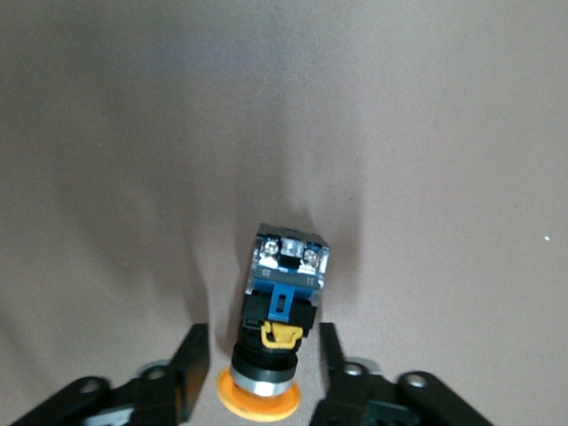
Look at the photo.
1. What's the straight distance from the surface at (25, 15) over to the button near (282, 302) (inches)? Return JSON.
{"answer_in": 6.3}
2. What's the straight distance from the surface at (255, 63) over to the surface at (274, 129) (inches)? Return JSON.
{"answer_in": 1.2}
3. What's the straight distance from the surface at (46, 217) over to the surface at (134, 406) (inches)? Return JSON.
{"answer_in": 4.1}
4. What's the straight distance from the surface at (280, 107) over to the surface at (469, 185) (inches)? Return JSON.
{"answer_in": 3.9}
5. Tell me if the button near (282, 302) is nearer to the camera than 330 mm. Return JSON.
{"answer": true}
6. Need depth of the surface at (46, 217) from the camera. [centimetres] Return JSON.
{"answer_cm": 15.5}
